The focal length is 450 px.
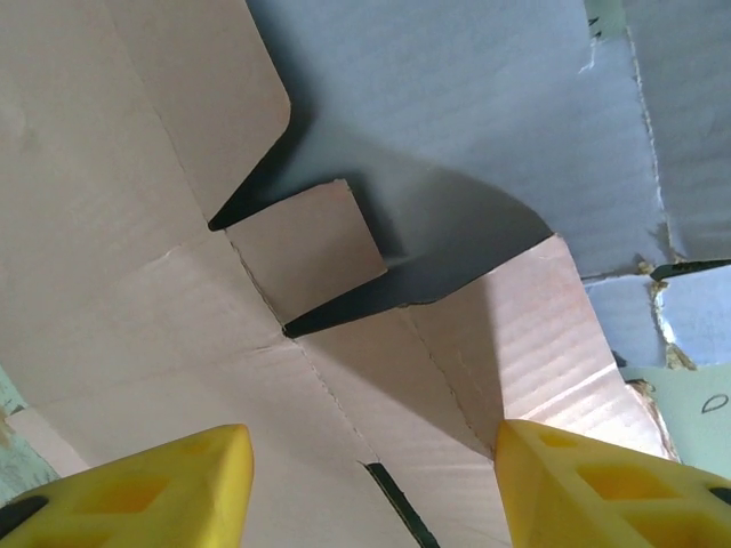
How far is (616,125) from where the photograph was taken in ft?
0.256

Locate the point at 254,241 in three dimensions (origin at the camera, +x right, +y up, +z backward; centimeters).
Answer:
(-2.6, 0.7, -10.1)

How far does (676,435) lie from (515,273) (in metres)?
0.056

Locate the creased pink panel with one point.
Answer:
[344, 400]

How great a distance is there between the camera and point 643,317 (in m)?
0.091

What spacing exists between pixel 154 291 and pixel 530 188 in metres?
0.103

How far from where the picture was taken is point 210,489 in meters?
0.072

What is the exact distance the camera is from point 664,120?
76 millimetres

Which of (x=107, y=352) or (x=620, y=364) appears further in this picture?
(x=107, y=352)

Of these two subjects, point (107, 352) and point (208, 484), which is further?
point (107, 352)

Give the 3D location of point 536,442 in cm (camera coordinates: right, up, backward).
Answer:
(3.0, -3.0, -7.8)

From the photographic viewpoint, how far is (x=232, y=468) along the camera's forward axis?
81 mm

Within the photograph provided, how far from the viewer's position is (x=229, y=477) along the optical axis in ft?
0.263

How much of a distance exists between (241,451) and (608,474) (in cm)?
6.6

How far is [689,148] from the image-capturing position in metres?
0.076

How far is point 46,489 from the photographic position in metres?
0.067

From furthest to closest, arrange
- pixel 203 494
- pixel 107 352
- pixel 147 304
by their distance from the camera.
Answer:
pixel 107 352 → pixel 147 304 → pixel 203 494

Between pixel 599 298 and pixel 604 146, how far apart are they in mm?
31
